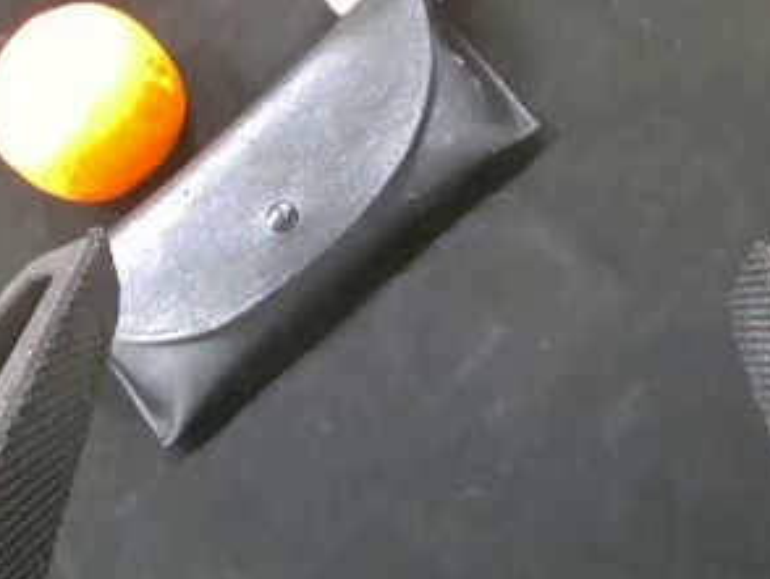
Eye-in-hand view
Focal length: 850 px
(1) In the camera image, which way should you not move to go from the orange at pixel (85, 95) toward the black pouch, left or right? Answer in JSON.
Solution: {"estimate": "left"}
(2) If a person has spotted the black pouch, is looking rightward in the picture the right advice for finding the orange at pixel (85, 95)? Answer in JSON.
Solution: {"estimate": "no"}
